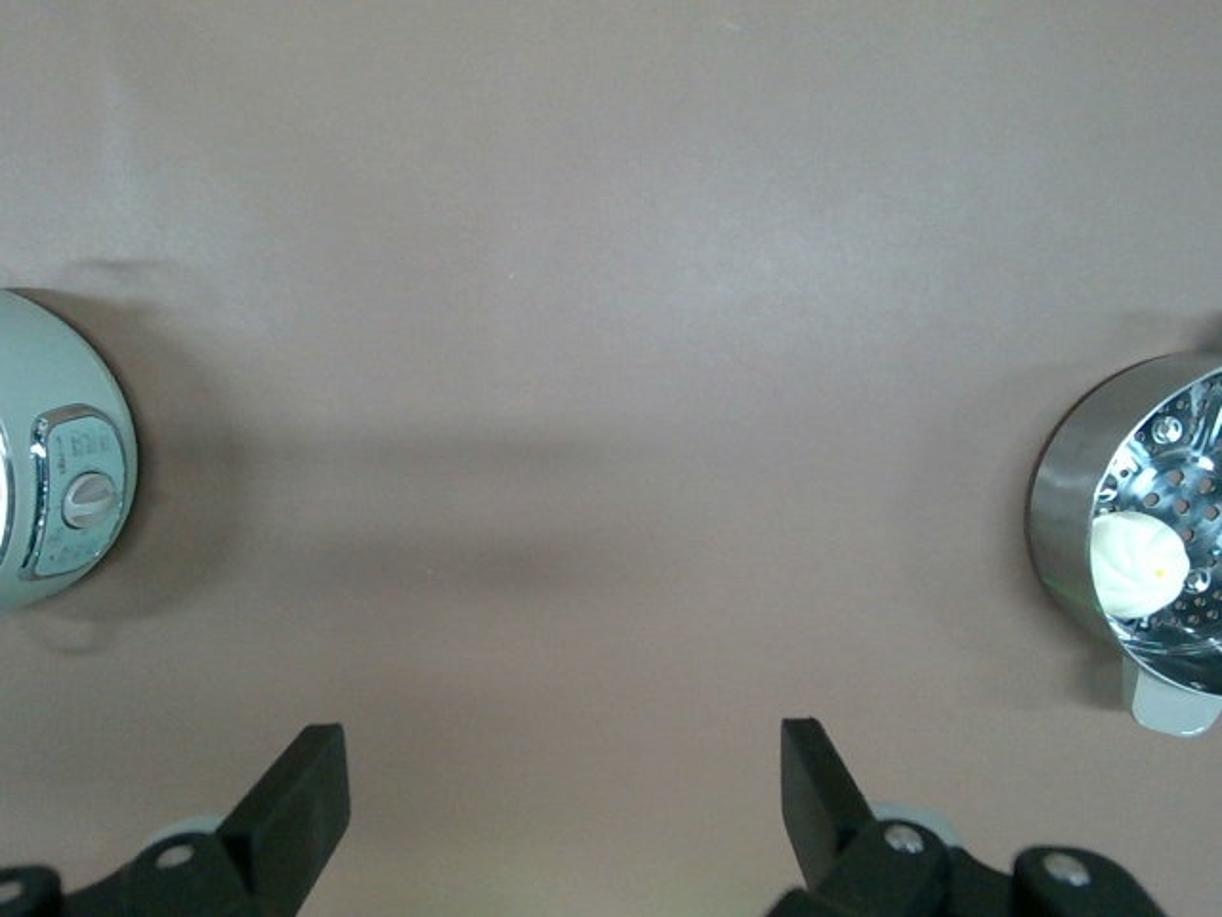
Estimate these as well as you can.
How broad is the white bun? Reply in plain English. -> About 2.7 in.
